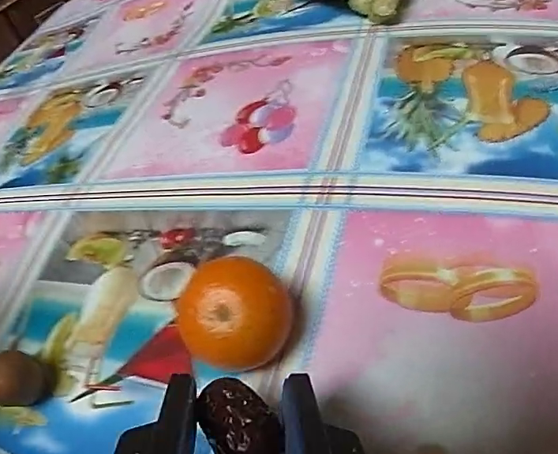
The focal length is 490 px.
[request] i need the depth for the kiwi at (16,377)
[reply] 0.156 m.
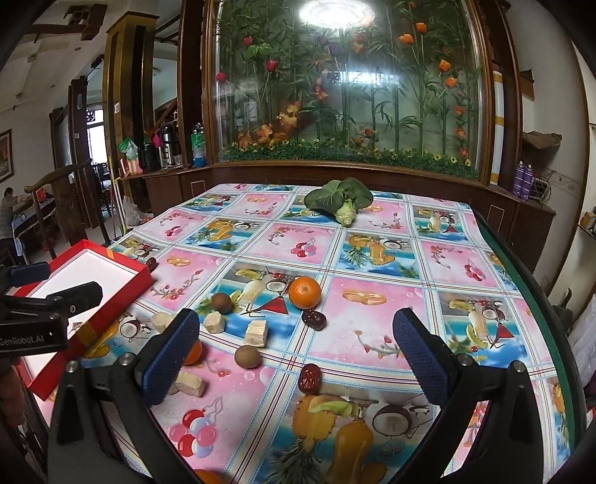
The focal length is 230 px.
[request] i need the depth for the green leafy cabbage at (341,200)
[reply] 0.439 m.
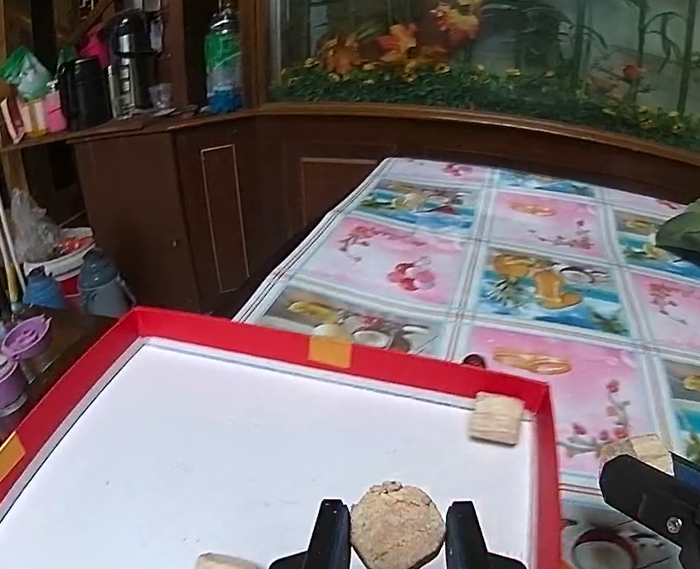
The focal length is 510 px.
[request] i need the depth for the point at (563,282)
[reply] 0.430 m.
